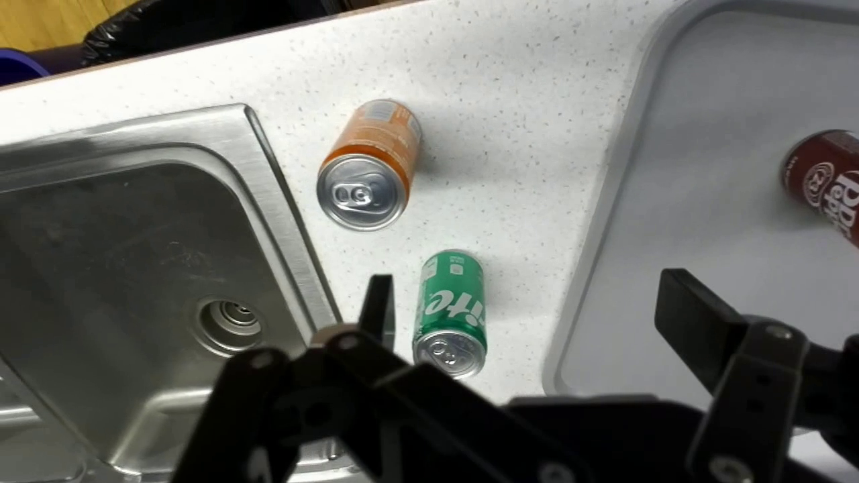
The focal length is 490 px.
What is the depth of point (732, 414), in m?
0.080
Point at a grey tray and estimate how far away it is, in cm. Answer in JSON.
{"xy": [749, 72], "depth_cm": 33.9}
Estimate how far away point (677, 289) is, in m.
0.148
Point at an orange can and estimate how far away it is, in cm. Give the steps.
Position in the image: (371, 159)
Edge pixels: (329, 154), (413, 175)
Size in the image = √((413 - 329)² + (175 - 154)²) = 87 px
Physical size ≈ 5.2 cm
Distance from the camera = focal length · physical size / size in the image = 490 · 5.2 / 87 = 29.3 cm
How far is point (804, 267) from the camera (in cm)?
42.1
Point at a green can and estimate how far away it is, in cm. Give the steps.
Position in the image: (448, 343)
Edge pixels: (417, 313), (484, 313)
Size in the image = 484 - 417 = 67 px
Physical size ≈ 5.2 cm
Distance from the camera = focal length · physical size / size in the image = 490 · 5.2 / 67 = 38.0 cm
